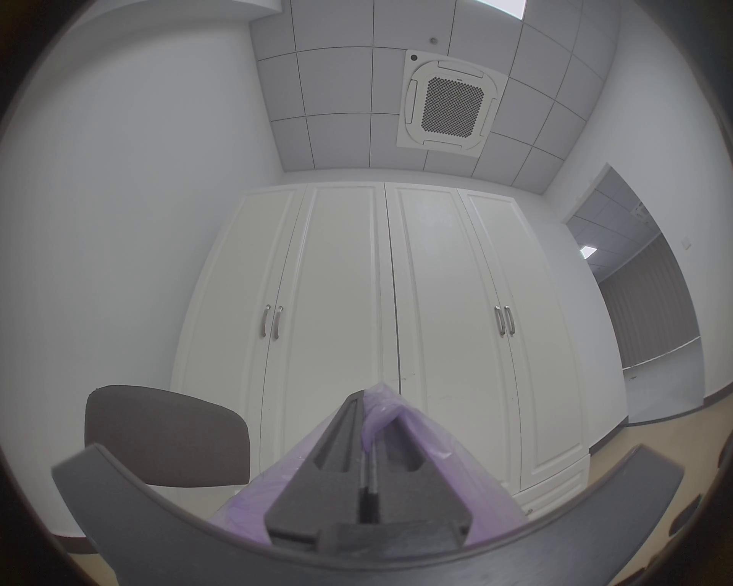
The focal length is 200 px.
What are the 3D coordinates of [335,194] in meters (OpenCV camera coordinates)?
(-0.148, -0.477, 0.887)

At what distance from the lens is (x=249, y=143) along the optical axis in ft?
3.81

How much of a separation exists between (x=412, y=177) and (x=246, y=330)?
2134 mm

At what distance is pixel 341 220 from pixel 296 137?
1.60 meters

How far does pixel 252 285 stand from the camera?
66.2cm

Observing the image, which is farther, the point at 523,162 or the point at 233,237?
the point at 523,162

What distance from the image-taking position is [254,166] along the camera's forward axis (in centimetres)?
129.3

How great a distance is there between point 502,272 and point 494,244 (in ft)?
0.48

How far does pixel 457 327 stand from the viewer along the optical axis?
60.7cm

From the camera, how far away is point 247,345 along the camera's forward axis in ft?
1.86

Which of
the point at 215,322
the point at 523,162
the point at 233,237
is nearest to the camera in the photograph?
the point at 215,322

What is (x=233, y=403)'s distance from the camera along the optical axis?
48.4 cm

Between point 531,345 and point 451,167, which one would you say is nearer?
point 531,345

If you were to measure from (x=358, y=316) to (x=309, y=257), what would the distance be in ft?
0.98

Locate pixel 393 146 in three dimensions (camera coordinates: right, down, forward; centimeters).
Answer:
(27.7, -151.4, 173.8)

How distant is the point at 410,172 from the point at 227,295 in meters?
2.18

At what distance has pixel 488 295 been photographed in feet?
2.17

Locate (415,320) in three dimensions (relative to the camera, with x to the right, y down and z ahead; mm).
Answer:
(157, 85, 617)

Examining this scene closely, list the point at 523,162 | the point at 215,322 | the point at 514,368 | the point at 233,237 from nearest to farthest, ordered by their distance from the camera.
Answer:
the point at 514,368
the point at 215,322
the point at 233,237
the point at 523,162

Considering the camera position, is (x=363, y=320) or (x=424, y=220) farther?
(x=424, y=220)

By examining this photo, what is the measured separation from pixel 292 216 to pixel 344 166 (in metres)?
1.57

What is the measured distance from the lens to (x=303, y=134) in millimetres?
1576

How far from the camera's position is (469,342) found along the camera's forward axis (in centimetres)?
58.6
